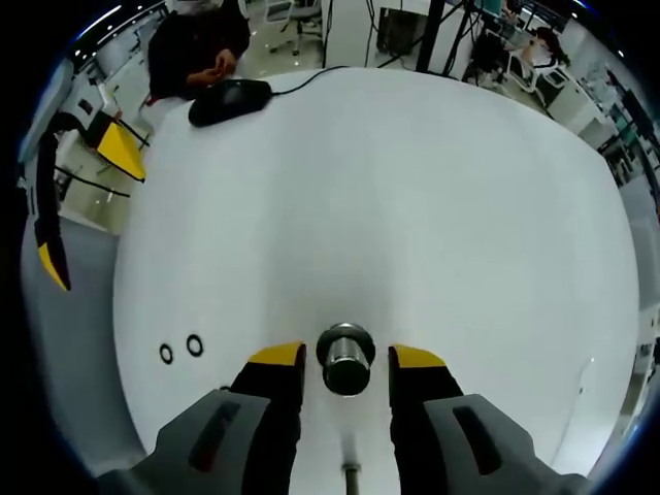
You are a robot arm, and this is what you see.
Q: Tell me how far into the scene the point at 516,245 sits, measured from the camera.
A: 0.156 metres or so.
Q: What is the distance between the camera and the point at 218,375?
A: Close to 0.132 metres.
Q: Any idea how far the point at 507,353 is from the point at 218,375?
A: It comes to 0.240 metres.
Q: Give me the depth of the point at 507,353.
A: 0.131 metres.
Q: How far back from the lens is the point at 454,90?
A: Around 0.212 metres.
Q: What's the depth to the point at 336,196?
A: Close to 0.168 metres.
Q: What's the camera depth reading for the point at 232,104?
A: About 0.182 metres from the camera.
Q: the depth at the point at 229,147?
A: Somewhere near 0.186 metres.
